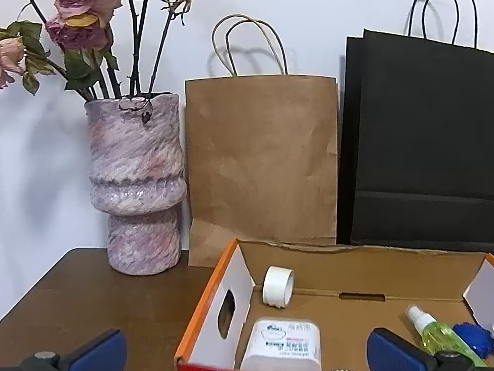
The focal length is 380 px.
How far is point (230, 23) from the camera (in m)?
0.480
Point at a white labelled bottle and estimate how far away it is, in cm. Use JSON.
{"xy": [286, 346], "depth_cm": 30.5}
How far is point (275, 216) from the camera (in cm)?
50.6
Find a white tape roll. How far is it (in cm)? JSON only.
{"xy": [278, 285], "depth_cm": 42.1}
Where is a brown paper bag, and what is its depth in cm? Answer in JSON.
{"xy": [261, 164], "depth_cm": 49.2}
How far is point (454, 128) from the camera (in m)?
0.415
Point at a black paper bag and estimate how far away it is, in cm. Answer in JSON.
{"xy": [434, 153], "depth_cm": 42.8}
